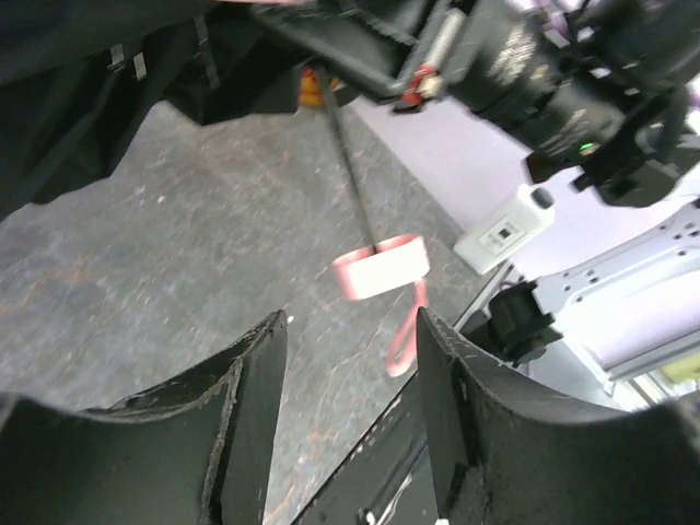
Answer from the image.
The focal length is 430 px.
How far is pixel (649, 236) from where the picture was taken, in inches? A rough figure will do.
19 in
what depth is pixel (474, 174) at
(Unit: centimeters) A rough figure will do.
83 cm
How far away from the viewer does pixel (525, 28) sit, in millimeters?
217 mm
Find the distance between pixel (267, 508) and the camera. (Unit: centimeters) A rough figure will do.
37 cm
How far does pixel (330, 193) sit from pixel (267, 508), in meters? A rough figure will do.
0.45 m
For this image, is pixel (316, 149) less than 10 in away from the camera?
no
